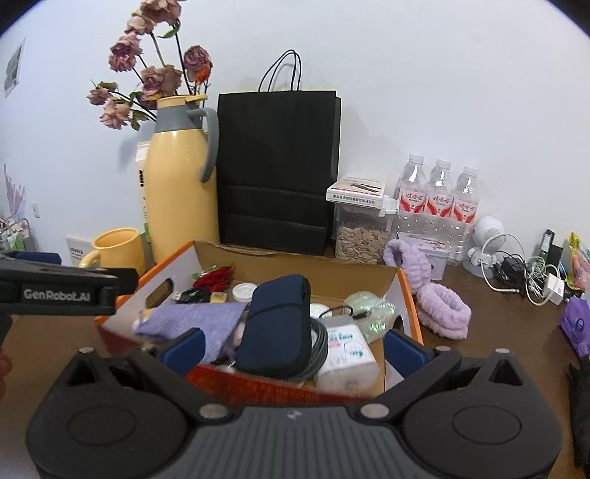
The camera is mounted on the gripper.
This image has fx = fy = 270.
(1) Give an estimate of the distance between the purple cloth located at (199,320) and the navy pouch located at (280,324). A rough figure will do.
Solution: 3 in
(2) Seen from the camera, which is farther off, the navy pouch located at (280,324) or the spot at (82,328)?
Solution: The spot at (82,328)
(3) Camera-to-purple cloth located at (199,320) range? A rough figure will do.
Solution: 11 in
